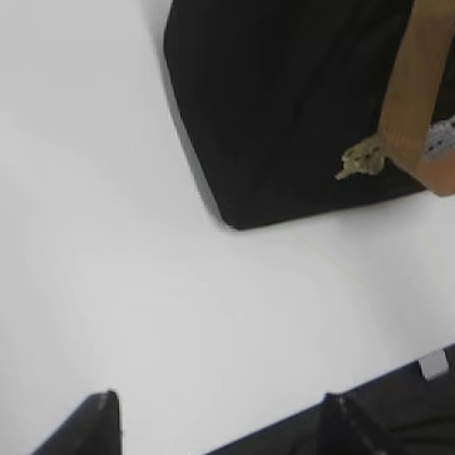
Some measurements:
<question>By how much, and which way, is the bag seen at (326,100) off to the side of the gripper (cm)? Return JSON. Positive means right.</question>
<answer>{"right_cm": 5.1}</answer>
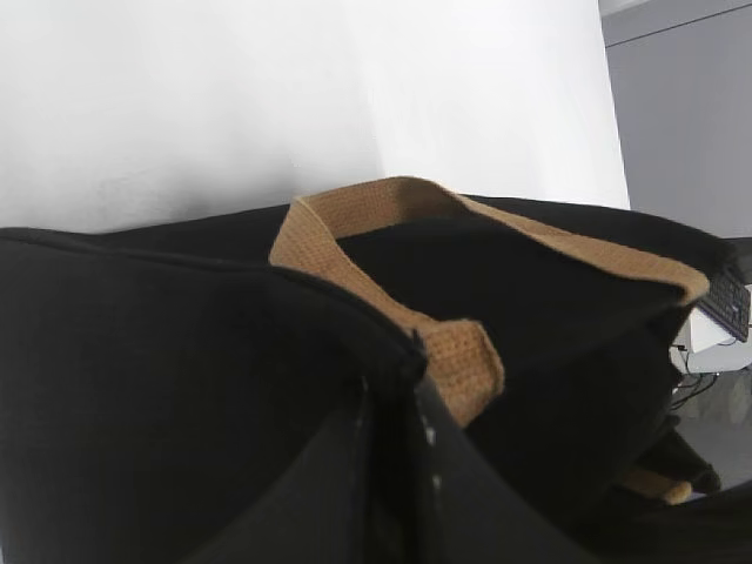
<question>By how much, and which way, is the bag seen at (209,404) off to the side of the gripper (cm)? Return JSON. Use signs: + is right.</question>
<answer>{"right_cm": -4.4}</answer>
